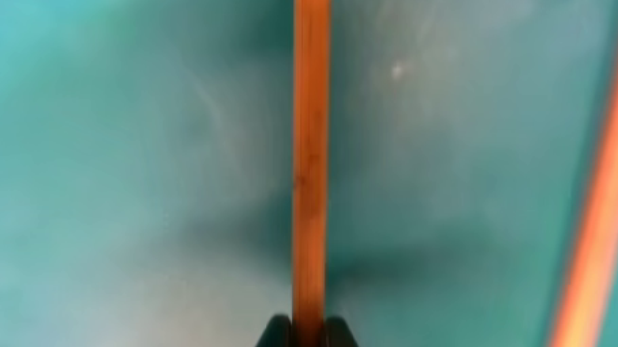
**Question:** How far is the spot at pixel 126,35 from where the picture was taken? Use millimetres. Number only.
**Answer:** 99

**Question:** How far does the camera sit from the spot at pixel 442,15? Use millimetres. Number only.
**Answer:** 98

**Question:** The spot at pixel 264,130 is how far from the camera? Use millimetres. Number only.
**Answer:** 102

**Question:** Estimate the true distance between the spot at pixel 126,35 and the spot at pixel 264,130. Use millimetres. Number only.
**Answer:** 37

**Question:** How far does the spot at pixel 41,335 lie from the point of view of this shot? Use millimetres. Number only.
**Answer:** 115

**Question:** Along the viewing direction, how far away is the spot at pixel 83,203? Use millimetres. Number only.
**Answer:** 108

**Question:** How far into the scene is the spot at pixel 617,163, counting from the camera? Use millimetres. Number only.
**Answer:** 101

